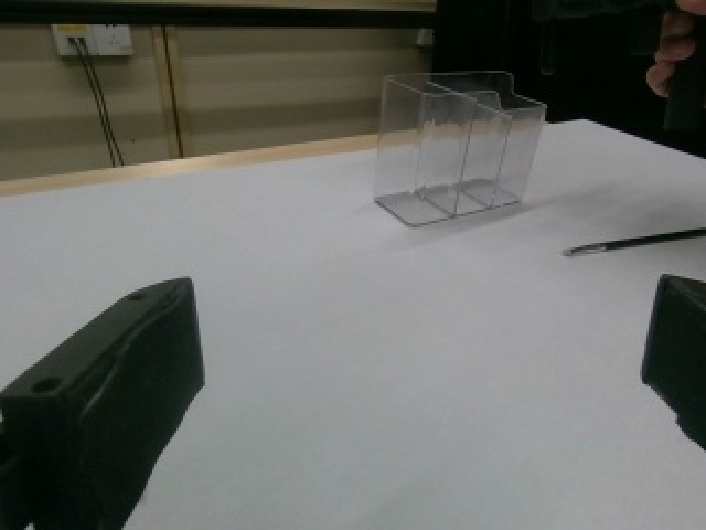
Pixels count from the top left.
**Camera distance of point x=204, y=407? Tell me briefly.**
Somewhere near 0.213 metres.

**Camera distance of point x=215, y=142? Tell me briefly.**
Somewhere near 1.535 metres.

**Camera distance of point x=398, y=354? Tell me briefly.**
Somewhere near 0.247 metres.

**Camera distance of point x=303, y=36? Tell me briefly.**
Somewhere near 1.516 metres.

